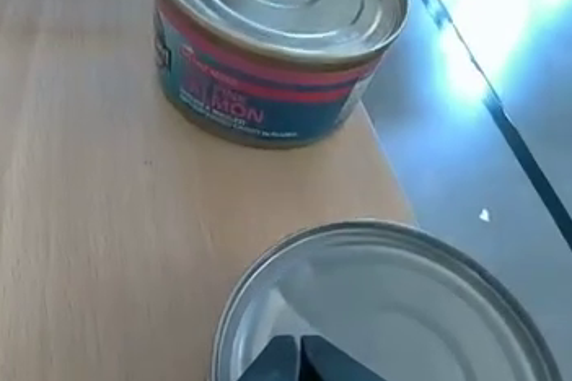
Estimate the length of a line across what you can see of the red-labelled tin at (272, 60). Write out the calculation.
Actual size ~ 7.6 cm
Edges: (155, 60), (380, 60)
Size in the image = 380 - 155 = 225 px
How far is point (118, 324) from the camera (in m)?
0.148
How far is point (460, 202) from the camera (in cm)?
157.5
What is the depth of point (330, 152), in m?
0.197
